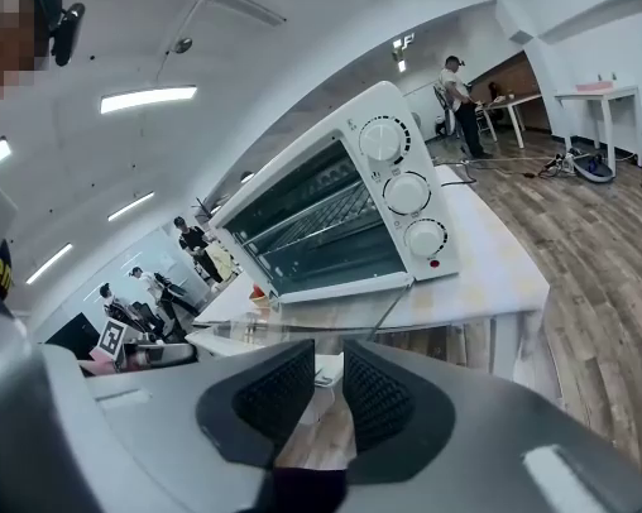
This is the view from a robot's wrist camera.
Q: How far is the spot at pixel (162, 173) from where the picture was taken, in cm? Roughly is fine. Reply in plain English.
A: From where the picture was taken, the spot at pixel (162, 173) is about 420 centimetres away.
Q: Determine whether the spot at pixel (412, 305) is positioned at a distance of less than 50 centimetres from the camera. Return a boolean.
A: true
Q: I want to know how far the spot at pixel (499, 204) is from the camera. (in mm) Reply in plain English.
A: From the viewpoint of this photo, the spot at pixel (499, 204) is 1321 millimetres away.
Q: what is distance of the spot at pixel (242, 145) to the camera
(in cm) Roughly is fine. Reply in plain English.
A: The spot at pixel (242, 145) has a depth from the camera of 321 centimetres.
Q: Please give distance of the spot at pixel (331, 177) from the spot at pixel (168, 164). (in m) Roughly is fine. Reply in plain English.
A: The straight-line distance between the spot at pixel (331, 177) and the spot at pixel (168, 164) is 6.02 metres.
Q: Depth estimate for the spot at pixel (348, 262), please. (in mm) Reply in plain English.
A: The spot at pixel (348, 262) sits 325 millimetres from the camera.
